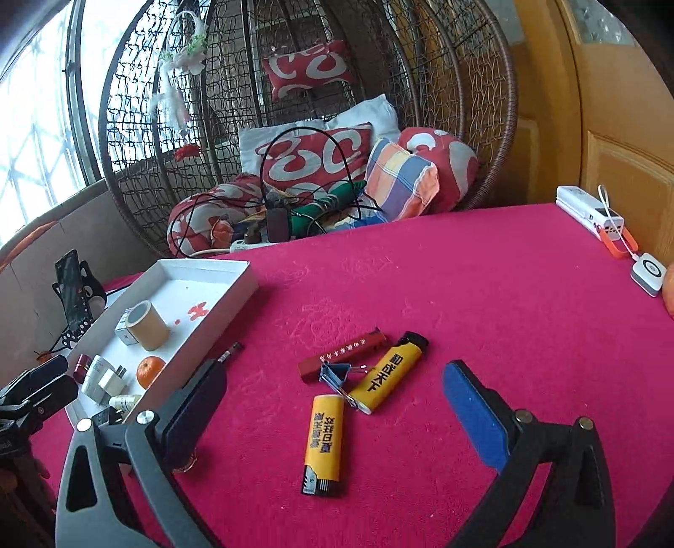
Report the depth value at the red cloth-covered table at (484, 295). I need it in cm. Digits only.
23.6

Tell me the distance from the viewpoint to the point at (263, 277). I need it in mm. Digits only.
359

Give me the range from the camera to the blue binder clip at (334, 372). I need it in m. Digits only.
0.178

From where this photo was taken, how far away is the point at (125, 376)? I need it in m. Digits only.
0.240

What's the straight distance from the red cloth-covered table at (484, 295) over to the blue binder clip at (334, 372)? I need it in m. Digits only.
0.173

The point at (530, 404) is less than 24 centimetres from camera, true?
Yes.

